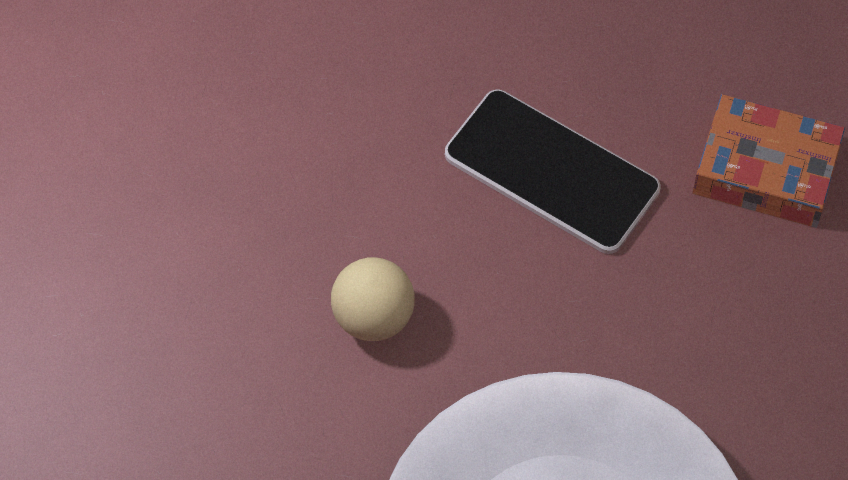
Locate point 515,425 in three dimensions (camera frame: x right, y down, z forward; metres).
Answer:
(0.061, 0.123, 1.449)

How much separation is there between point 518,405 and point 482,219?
6.05 inches

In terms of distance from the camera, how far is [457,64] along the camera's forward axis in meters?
1.600

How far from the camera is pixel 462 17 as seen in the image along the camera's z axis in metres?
1.620

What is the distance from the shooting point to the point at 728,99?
155.1cm

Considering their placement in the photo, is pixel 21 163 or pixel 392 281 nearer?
pixel 392 281

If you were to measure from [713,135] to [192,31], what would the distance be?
1.284 feet

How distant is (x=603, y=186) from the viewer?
154.1 cm

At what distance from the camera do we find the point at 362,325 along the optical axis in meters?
1.454

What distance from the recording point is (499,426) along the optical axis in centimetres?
144.7

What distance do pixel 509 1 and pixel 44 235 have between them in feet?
1.263

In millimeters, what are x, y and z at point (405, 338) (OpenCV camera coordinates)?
(-13, 67, 1493)

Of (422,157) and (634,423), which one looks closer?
(634,423)

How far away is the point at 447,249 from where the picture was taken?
152.6 cm

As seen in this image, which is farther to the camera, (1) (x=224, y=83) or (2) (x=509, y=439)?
(1) (x=224, y=83)

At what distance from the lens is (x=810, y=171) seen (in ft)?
4.995

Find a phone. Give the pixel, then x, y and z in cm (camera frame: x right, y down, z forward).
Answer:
(553, 171), at (9.2, -4.9, 154.7)

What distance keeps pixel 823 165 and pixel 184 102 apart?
459 millimetres
